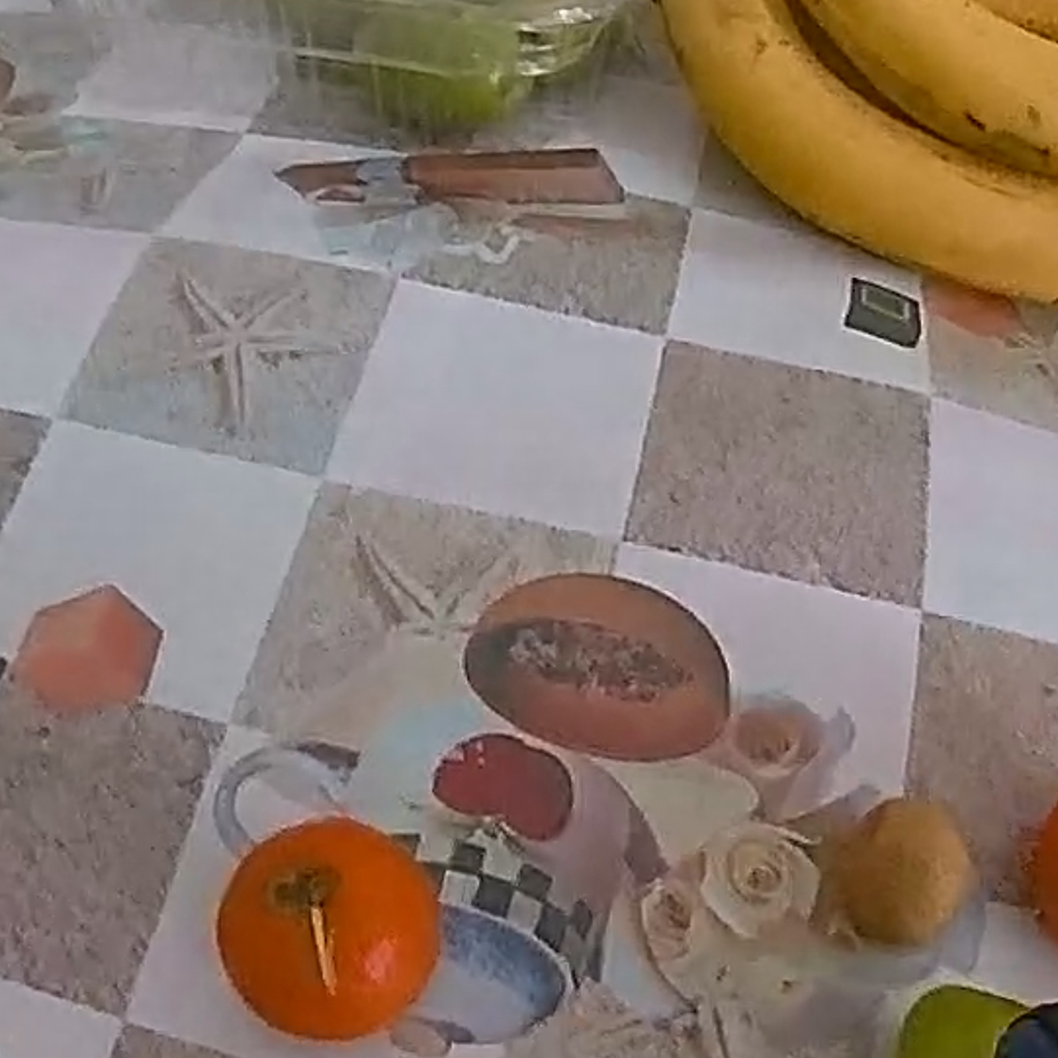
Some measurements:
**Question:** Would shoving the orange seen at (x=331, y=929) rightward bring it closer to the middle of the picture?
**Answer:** Yes.

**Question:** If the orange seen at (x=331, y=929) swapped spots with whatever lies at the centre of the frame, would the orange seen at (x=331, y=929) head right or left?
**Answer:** Right.

